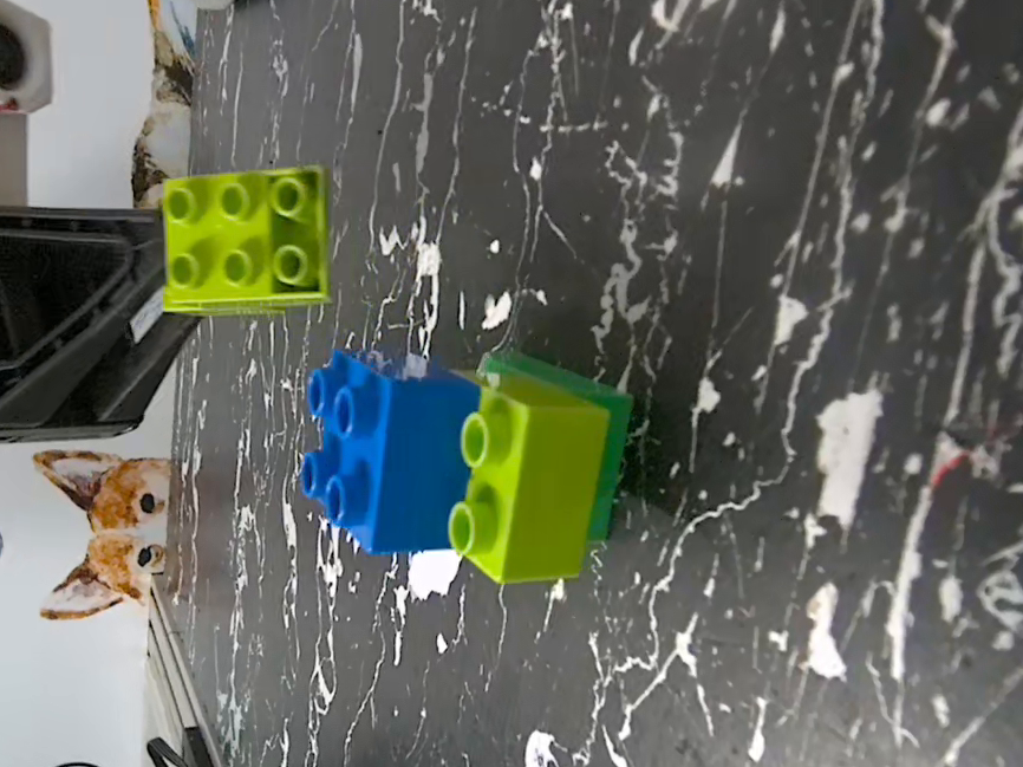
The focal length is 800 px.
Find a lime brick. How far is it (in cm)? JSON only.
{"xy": [242, 222], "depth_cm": 20.7}
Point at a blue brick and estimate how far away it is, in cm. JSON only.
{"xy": [384, 474], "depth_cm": 14.4}
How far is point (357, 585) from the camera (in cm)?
30.6
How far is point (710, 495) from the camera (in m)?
0.154
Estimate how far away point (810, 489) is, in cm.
13.5
